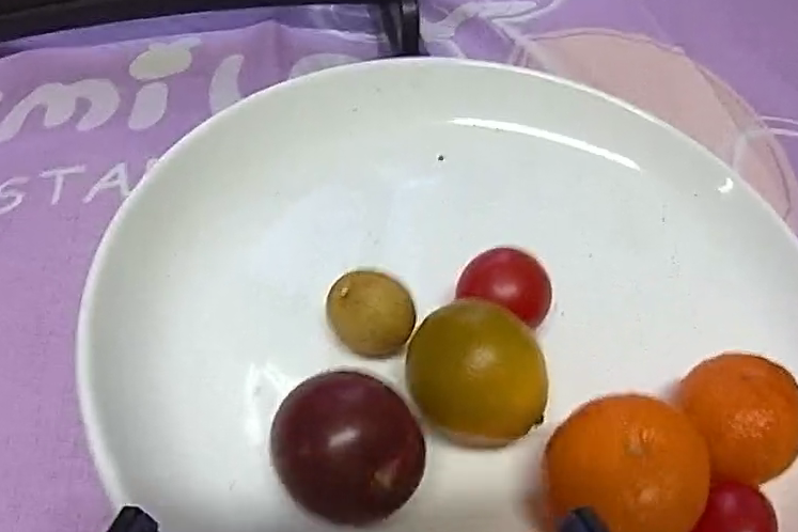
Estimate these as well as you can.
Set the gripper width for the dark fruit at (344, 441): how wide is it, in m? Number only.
0.035
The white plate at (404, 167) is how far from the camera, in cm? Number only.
25.5
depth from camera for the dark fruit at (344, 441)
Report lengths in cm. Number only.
14.9
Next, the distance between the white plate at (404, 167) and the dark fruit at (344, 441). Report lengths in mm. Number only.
143
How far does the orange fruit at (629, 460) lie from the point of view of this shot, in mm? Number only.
148
